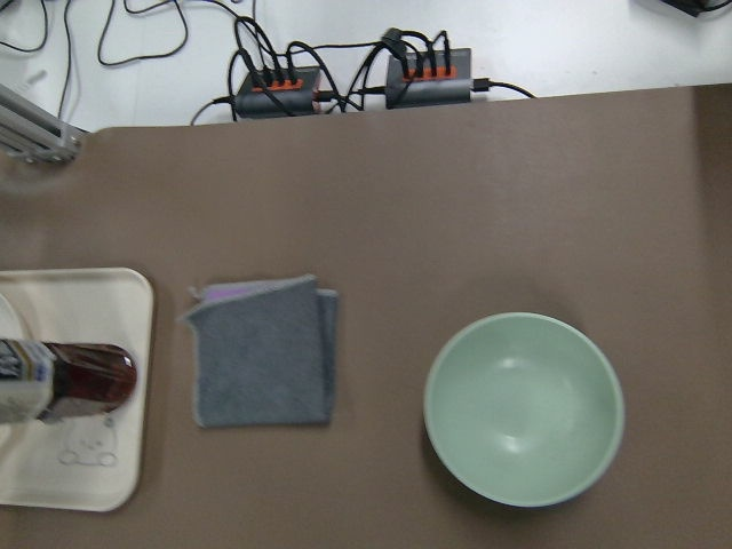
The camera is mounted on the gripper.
The distance between the lens and the surface at (546, 325) is 40.2 cm.
The surface at (208, 230) has a depth from the camera of 50.9 cm.
The surface at (546, 325) and the surface at (699, 452) sit about 15.0 cm from each other.
From the lens, the surface at (394, 391) is about 44.9 cm away.
The surface at (394, 391) and the surface at (208, 230) sit about 23.3 cm from each other.
Looking at the surface at (321, 316) and the surface at (595, 46), the one further back is the surface at (595, 46).
